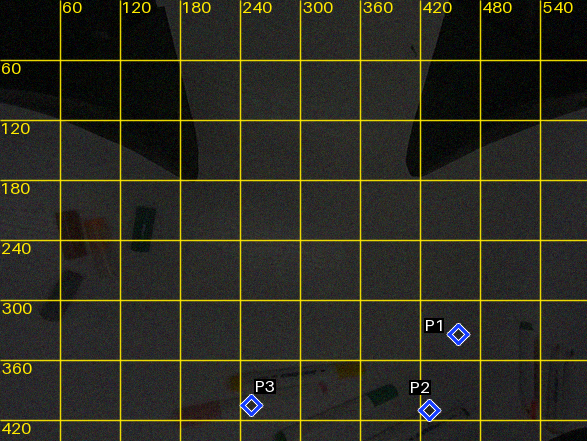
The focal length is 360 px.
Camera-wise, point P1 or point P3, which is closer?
Point P3

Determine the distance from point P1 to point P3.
Approx. 23.2 cm

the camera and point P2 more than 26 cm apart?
Yes

